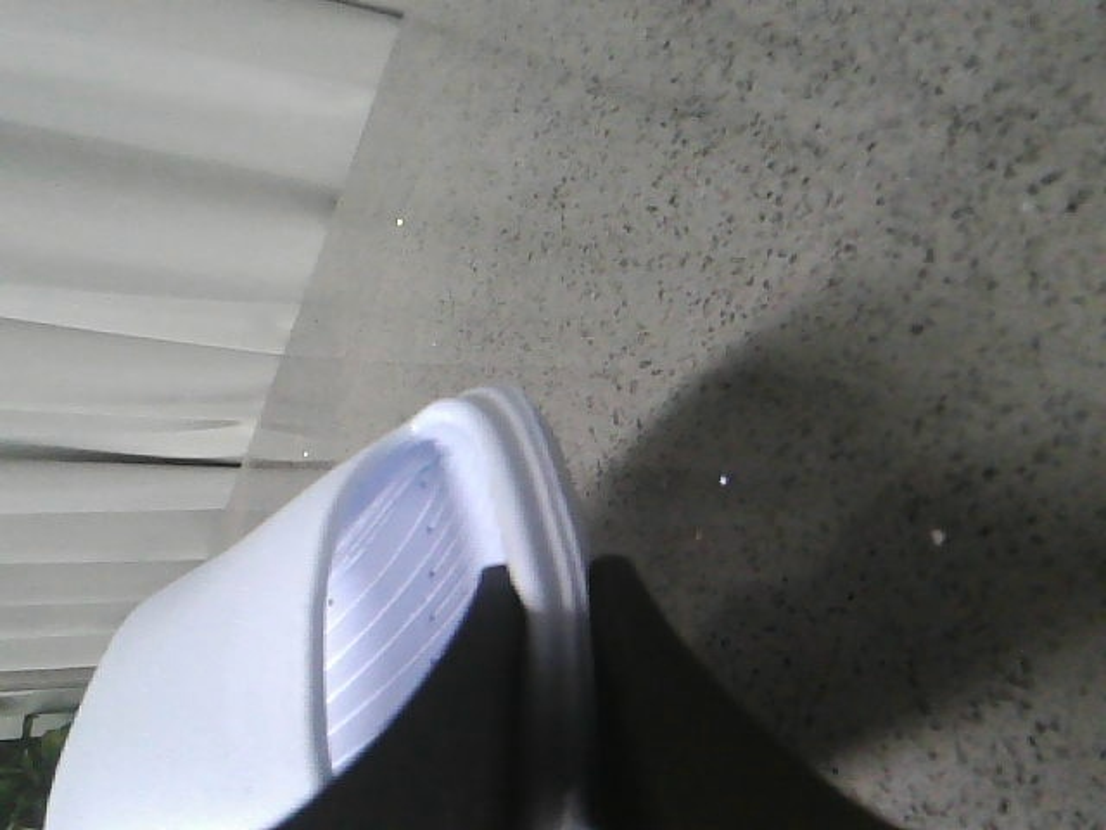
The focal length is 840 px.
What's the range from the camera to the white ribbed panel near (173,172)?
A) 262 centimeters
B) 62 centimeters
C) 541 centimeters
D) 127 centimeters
B
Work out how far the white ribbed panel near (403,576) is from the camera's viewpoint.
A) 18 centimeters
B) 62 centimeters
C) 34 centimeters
A
